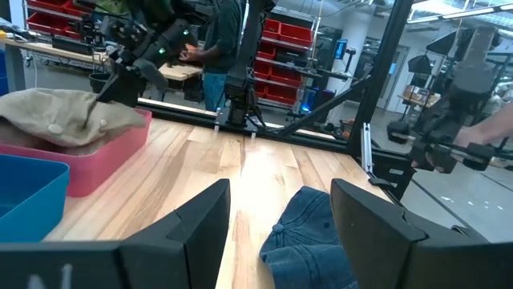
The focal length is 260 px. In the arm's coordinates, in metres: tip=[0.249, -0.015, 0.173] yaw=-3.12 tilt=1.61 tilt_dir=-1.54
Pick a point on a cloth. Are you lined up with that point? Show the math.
Cloth: pixel (303, 256)
Spot straight below the gripper: below the image
Offset right in the image ~ 0.073 m
Offset up in the image ~ 0.144 m
Image right, in the arm's axes = (cos(yaw), sin(yaw)) = (cos(-3.12), sin(-3.12)) = (-1.000, -0.022)
Image up, in the arm's axes = (-sin(yaw), cos(yaw)) = (0.022, -1.000)
Move = offset right * image right + offset up * image up = 0.073 * (-1.000, -0.022) + 0.144 * (0.022, -1.000) = (-0.070, -0.146) m
Target = tip + move = (0.249, -0.015) + (-0.070, -0.146) = (0.179, -0.161) m
Length of the move = sqrt((-0.070)**2 + (-0.146)**2) = 0.162 m
Lined up (within 0.02 m)? 0.162 >= 0.02, so no
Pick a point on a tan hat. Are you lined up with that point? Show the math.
Tan hat: pixel (61, 116)
Spot straight below the gripper: below the image
Offset right in the image ~ -0.300 m
Offset up in the image ~ 0.286 m
Image right, in the arm's axes = (cos(yaw), sin(yaw)) = (cos(-3.12), sin(-3.12)) = (-1.000, -0.022)
Image up, in the arm's axes = (-sin(yaw), cos(yaw)) = (0.022, -1.000)
Move = offset right * image right + offset up * image up = -0.300 * (-1.000, -0.022) + 0.286 * (0.022, -1.000) = (0.306, -0.279) m
Target = tip + move = (0.249, -0.015) + (0.306, -0.279) = (0.555, -0.294) m
Length of the move = sqrt(0.306**2 + (-0.279)**2) = 0.414 m
Lined up (within 0.02 m)? 0.414 >= 0.02, so no
